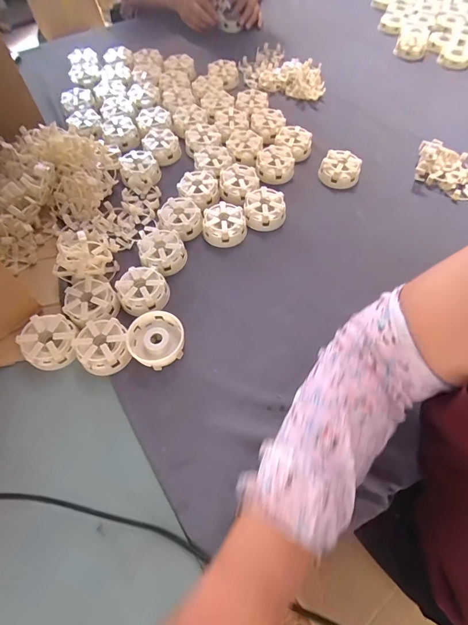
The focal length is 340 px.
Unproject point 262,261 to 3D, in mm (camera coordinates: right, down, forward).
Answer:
(42, -75, 502)

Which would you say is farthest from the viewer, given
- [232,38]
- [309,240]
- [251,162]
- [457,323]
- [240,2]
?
[240,2]

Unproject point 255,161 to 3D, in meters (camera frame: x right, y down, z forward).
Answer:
(0.038, -0.267, 0.602)

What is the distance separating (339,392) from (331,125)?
58.4 cm

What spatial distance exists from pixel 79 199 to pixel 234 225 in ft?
0.800

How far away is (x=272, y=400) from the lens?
1.292ft

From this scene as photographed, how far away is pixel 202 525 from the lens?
331 millimetres

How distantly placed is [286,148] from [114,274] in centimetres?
36.5

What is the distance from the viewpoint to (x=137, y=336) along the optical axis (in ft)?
1.395

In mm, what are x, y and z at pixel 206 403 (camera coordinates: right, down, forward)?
(-32, 105, 395)

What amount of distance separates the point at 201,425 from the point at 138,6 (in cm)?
111.6

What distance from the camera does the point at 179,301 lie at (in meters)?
0.457

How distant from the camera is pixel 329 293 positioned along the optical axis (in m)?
0.472

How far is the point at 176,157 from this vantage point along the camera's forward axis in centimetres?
62.3

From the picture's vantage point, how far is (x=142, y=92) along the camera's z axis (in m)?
0.696

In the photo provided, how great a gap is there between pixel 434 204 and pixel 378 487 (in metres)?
0.454

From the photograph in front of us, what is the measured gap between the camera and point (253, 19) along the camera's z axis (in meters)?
0.915

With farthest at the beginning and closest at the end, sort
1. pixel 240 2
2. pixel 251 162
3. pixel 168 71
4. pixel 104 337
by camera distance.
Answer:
pixel 240 2, pixel 168 71, pixel 251 162, pixel 104 337

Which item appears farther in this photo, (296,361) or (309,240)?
(309,240)

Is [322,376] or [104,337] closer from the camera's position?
[322,376]

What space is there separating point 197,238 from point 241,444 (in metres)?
0.309

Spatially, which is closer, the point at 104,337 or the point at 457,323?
the point at 457,323

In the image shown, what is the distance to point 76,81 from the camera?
2.437ft
